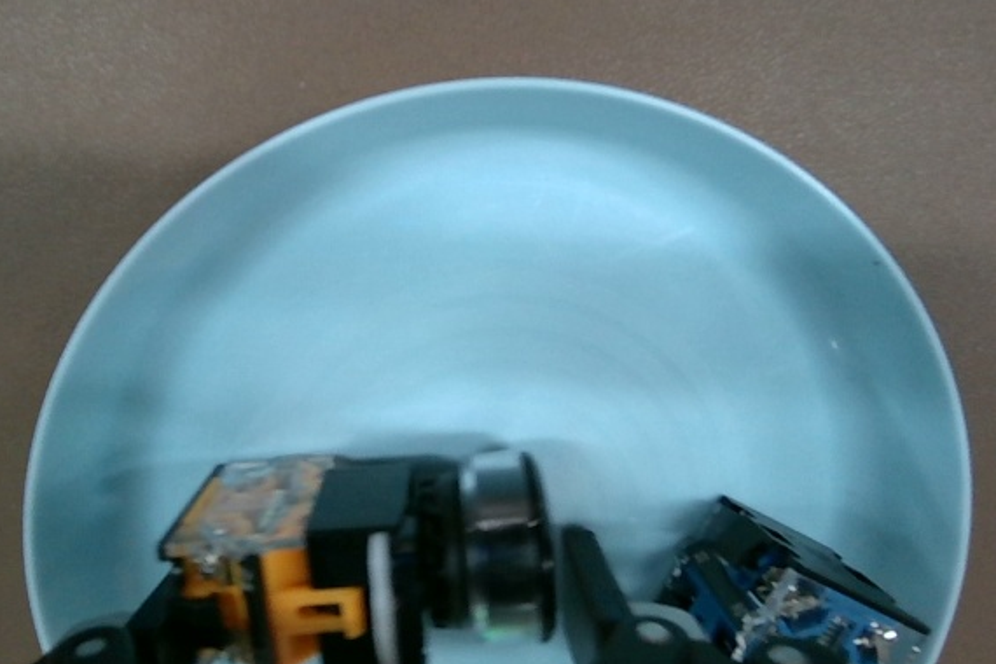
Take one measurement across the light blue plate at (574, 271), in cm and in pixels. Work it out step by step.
Physical span ≈ 17.0 cm
Edge pixels: (68, 347), (961, 408)
Apparent span = √((961 - 68)² + (408 - 347)²) = 895 px
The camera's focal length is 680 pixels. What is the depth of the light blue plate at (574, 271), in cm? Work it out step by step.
Distance = focal length × physical span / apparent span = 680 × 17.0 / 895 = 12.9 cm
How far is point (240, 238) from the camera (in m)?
0.13
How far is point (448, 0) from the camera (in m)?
0.13
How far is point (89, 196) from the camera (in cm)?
13.7
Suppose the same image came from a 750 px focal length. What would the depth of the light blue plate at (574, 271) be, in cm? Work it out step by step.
Distance = focal length × physical span / apparent span = 750 × 17.0 / 895 = 14.2 cm
